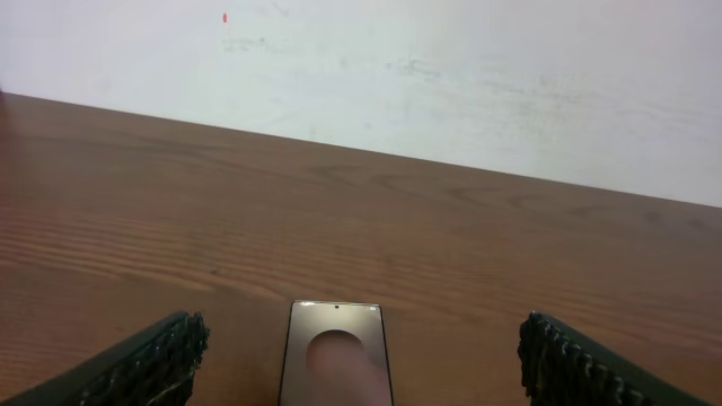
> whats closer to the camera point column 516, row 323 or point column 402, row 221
point column 516, row 323
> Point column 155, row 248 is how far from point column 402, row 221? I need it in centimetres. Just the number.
26.8
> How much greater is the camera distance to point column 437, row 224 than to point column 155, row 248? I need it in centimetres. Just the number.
12.0
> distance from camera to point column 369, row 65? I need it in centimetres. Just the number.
55.1
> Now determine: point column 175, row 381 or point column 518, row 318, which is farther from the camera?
point column 518, row 318
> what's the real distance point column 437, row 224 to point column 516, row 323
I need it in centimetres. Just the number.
15.5
